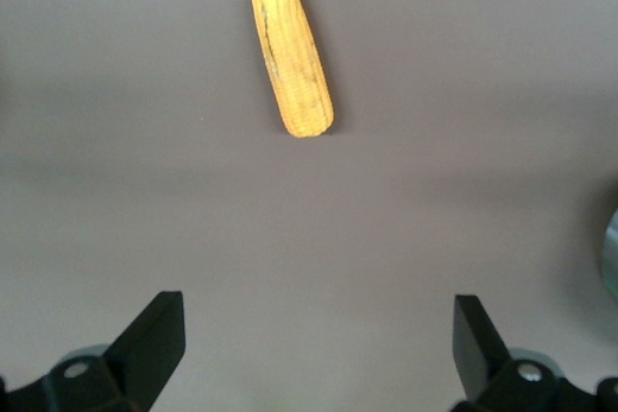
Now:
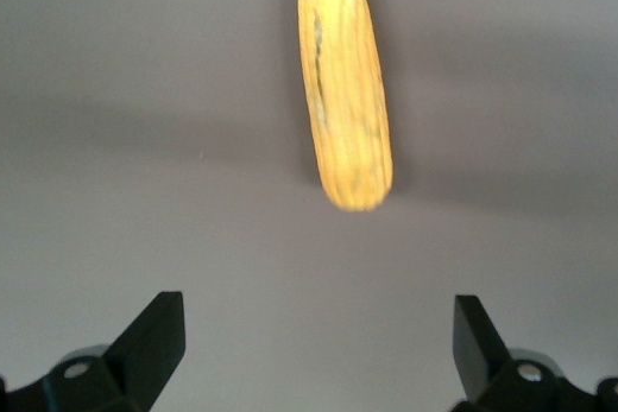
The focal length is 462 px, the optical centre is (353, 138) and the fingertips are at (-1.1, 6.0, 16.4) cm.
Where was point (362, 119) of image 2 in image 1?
[302, 70]
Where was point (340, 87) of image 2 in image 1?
[283, 48]
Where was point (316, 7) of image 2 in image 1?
out of view
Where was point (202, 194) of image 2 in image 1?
[202, 148]
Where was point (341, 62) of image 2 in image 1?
[282, 31]
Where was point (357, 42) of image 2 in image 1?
[290, 17]
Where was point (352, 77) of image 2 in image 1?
[291, 41]
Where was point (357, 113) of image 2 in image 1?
[297, 66]
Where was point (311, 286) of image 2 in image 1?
[290, 214]
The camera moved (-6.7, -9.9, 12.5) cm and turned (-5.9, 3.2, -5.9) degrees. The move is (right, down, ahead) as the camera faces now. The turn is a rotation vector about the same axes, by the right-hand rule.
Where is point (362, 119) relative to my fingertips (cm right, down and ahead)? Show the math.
Match in image 1: (302, 70)
Lens distortion: small
With the camera's turn undone = (302, 70) rotated by (5.9, -3.2, 5.9) degrees = (284, 13)
Shift in y = 13 − 119 = -106 px
Pixels from centre = 13 − 138 = -125 px
Depth = (focal length × move down − pixels from centre × move ahead) ÷ shift = (462 × (-9.9) − (-125) × 12.5) ÷ (-106) = (-4573.8 − (-1562.5)) ÷ (-106) = -3011.3 ÷ (-106) = 28.4 cm
Right of the camera = (x − centre x) × depth ÷ focal length = (362 − 353) × 28.4 ÷ 462 = 0.6 cm
Down from the camera = (y − centre y) × depth ÷ focal length = (119 − 138) × 28.4 ÷ 462 = -1.2 cm
Offset = (right, down, depth) − fingertips = (0.6, -1.2, 28.4) − (-1.1, 6.0, 16.4) = (1.7, -7.2, 12.0) cm
If I closed now, would that point be between the fingertips? no
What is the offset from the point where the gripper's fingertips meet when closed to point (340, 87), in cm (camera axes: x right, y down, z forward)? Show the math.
Match in image 1: (283, 48)
Lens distortion: small
With the camera's turn undone = (283, 48) rotated by (5.9, -3.2, 5.9) degrees = (267, -12)
Shift in y = -12 − 87 = -99 px
Pixels from centre = -12 − 138 = -150 px
Depth = (focal length × move down − pixels from centre × move ahead) ÷ shift = (462 × (-9.9) − (-150) × 12.5) ÷ (-99) = (-4573.8 − (-1875)) ÷ (-99) = -2698.8 ÷ (-99) = 27.3 cm
Right of the camera = (x − centre x) × depth ÷ focal length = (340 − 353) × 27.3 ÷ 462 = -0.8 cm
Down from the camera = (y − centre y) × depth ÷ focal length = (87 − 138) × 27.3 ÷ 462 = -3.0 cm
Offset = (right, down, depth) − fingertips = (-0.8, -3.0, 27.3) − (-1.1, 6.0, 16.4) = (0.3, -9.0, 10.9) cm
If I closed now, would that point be between the fingertips? no
